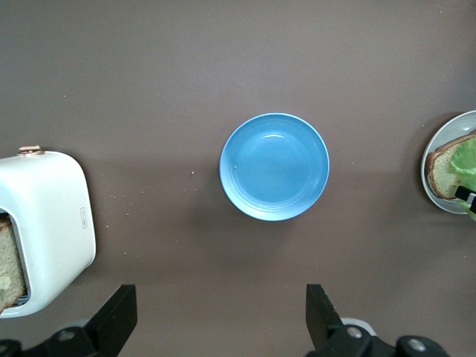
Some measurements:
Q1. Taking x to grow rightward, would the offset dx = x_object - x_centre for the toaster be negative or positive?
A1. Negative.

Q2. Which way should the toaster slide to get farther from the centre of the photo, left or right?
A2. Left.

